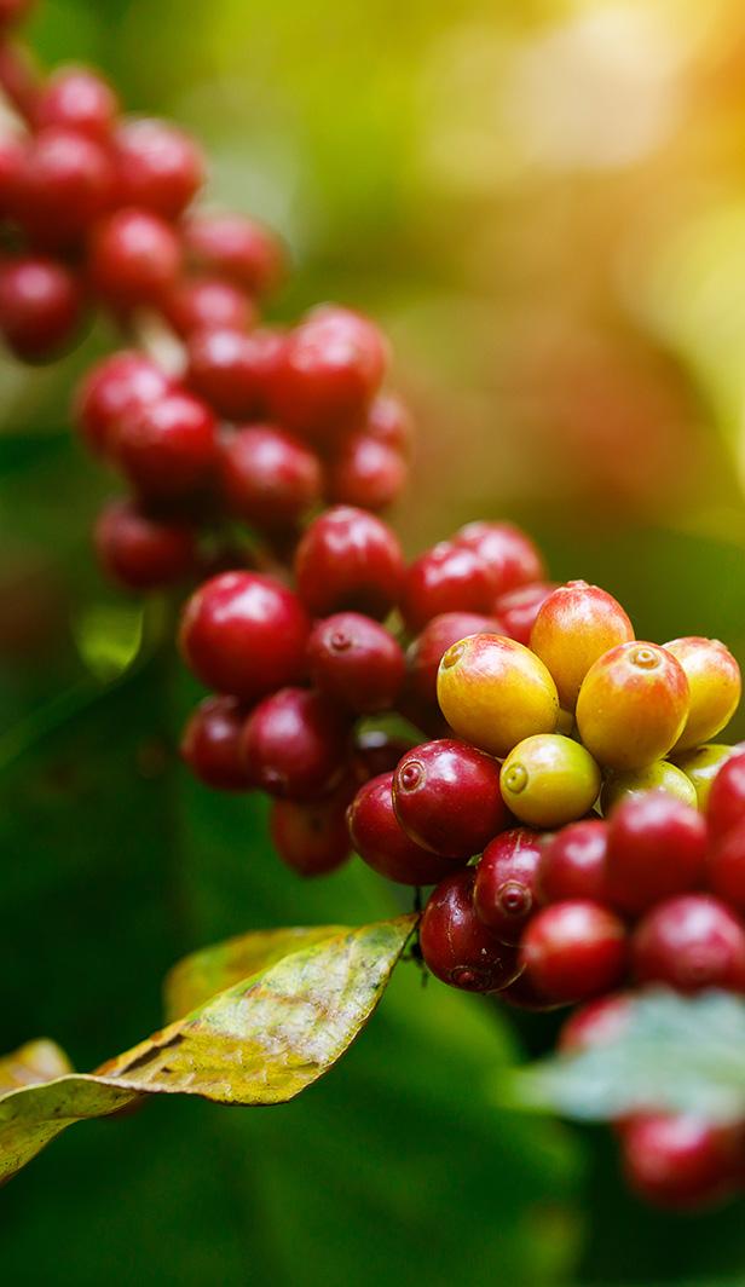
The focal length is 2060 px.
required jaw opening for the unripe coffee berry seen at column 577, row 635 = 0.5 inches
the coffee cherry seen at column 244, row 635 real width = 0.5 inches
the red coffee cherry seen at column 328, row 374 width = 0.5 inches
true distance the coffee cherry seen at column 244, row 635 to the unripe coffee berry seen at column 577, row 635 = 1.7 inches
